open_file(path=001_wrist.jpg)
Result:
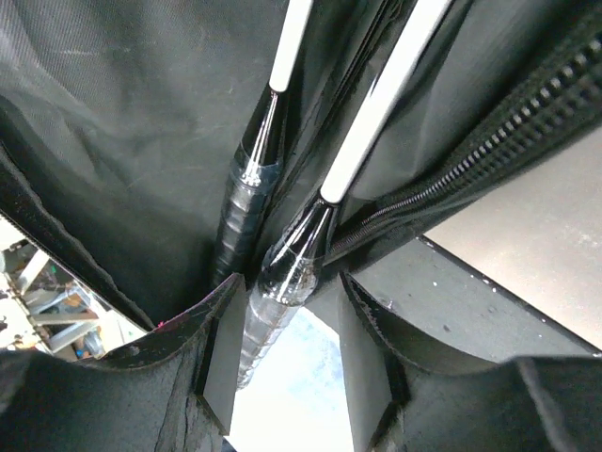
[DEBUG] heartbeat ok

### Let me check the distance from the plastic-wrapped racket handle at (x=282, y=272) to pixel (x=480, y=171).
7.9 centimeters

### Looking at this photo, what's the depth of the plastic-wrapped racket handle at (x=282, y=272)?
14.2 centimeters

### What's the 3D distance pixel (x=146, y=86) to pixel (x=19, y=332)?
325.2 centimeters

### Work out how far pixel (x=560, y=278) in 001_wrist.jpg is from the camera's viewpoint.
16.0 centimeters

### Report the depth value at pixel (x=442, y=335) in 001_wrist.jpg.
21.6 centimeters

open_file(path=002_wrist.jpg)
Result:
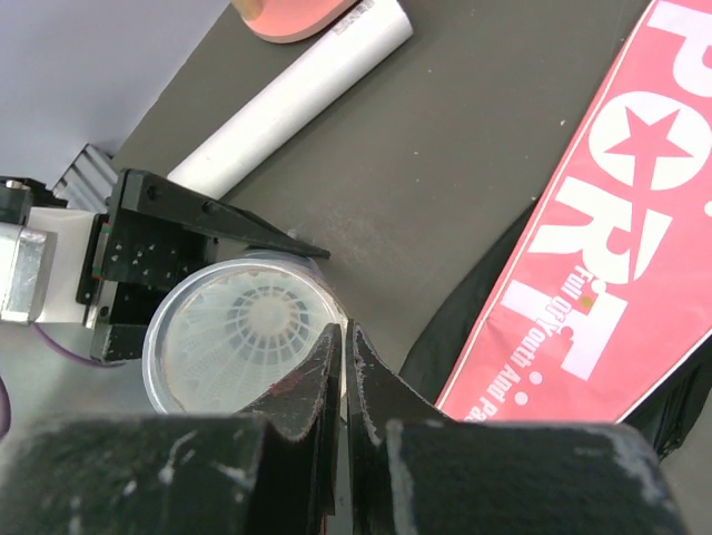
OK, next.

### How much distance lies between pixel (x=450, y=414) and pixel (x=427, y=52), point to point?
42.1 centimeters

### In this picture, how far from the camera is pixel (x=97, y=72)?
64.8 centimeters

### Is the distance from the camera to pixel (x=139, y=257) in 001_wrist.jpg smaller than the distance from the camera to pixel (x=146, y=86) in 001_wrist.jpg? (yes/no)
No

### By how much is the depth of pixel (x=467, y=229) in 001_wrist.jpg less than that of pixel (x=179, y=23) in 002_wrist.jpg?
50.8 centimeters

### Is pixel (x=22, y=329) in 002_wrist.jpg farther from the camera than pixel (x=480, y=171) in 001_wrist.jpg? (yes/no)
Yes

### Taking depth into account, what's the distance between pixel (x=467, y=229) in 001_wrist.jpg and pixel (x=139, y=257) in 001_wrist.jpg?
17.6 centimeters

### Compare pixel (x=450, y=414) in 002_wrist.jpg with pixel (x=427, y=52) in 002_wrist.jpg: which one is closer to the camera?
Pixel (x=450, y=414) in 002_wrist.jpg

